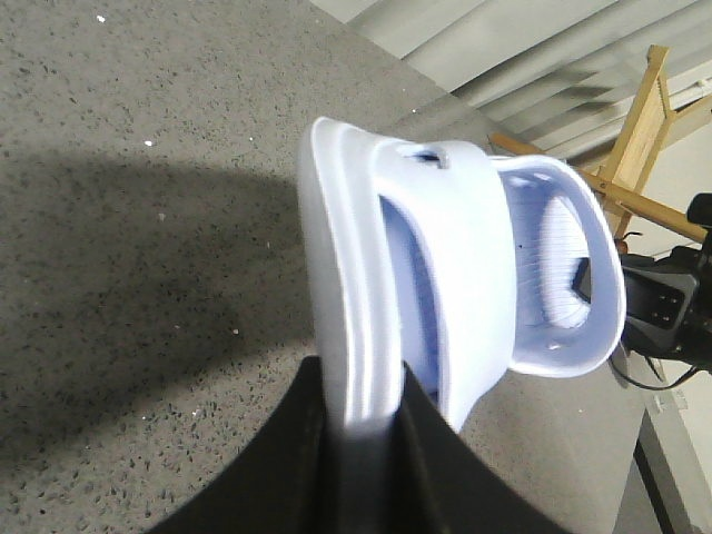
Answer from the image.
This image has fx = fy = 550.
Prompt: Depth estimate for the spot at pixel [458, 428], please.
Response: roughly 5.9 in

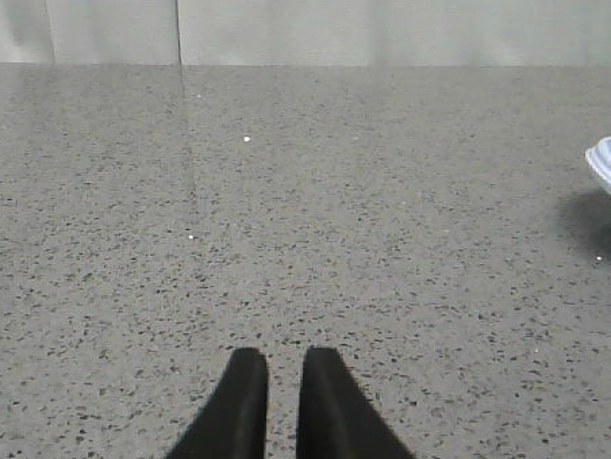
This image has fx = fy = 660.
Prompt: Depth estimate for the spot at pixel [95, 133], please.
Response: roughly 17.9 in

